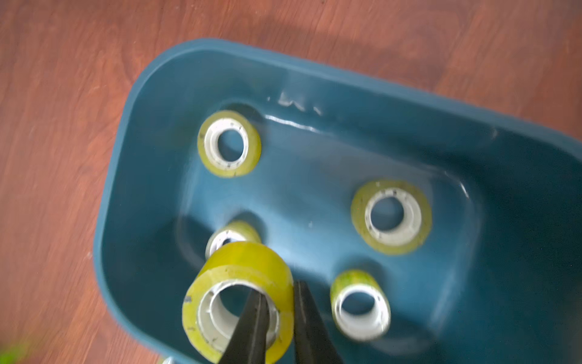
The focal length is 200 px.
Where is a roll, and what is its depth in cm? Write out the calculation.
Location: (221, 122)
Endpoints: (198, 149), (260, 138)
Apparent span = √((260 − 198)² + (149 − 138)²) = 63 px
Physical span ≈ 4.8 cm
Distance = focal length × physical span / apparent span = 200 × 4.8 / 63 = 15.2 cm
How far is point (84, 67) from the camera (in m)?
0.191
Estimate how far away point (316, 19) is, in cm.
16.0
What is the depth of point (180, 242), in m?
0.176
